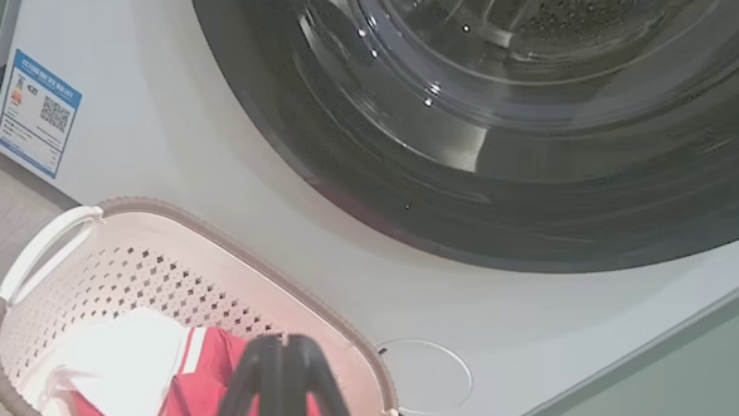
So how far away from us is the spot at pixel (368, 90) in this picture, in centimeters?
48.3
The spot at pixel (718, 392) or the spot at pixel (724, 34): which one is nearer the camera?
spot at pixel (724, 34)
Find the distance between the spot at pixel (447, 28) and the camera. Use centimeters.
51.0
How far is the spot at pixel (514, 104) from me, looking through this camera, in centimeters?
51.3
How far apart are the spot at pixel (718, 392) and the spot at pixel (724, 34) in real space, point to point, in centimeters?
34.4
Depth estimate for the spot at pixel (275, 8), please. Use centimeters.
45.9
